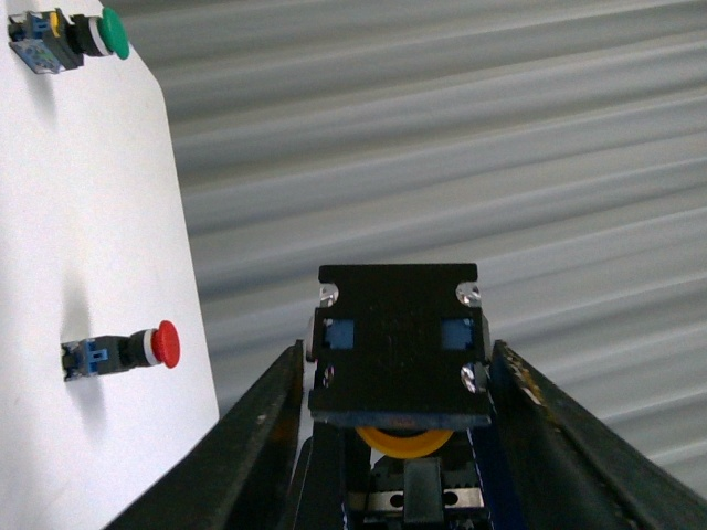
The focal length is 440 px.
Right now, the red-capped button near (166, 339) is 11 inches from the gripper tips.
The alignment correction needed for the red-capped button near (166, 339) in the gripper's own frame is 6 inches to the left and 6 inches down.
